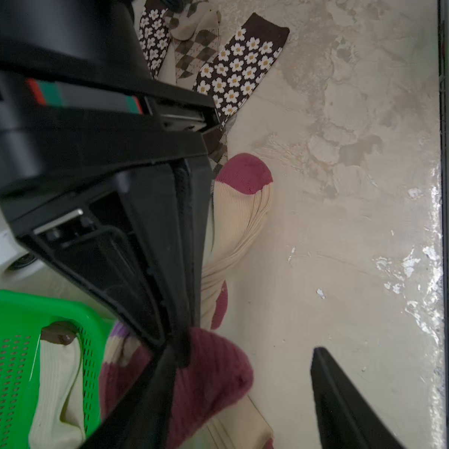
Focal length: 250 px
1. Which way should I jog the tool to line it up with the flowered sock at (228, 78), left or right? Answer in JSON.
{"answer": "left"}
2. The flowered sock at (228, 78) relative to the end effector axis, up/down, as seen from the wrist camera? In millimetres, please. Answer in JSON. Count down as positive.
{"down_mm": -92}
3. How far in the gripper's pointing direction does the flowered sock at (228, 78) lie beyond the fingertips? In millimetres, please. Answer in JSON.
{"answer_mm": 340}
